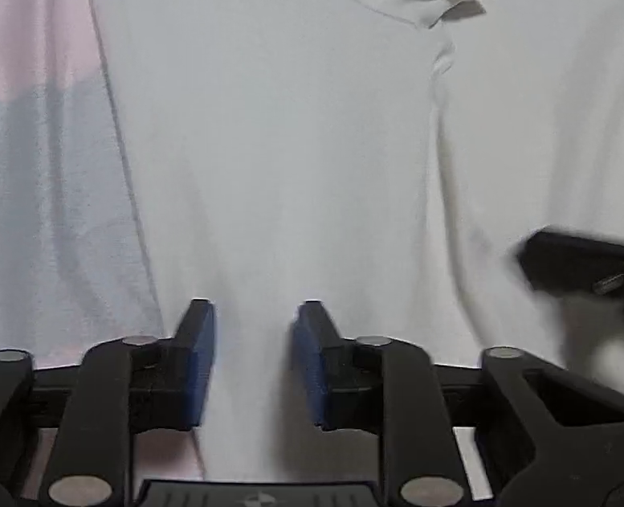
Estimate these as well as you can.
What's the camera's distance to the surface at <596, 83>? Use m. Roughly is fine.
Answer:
Approx. 0.29 meters
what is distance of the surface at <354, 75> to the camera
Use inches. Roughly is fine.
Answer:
Approx. 9 inches
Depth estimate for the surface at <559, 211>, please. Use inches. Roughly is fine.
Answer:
Approx. 10 inches
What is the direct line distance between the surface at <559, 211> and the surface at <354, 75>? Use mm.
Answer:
Approx. 107 millimeters
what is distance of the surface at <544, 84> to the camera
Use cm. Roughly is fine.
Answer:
Approx. 28 centimeters
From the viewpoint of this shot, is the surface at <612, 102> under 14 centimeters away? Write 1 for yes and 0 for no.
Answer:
0
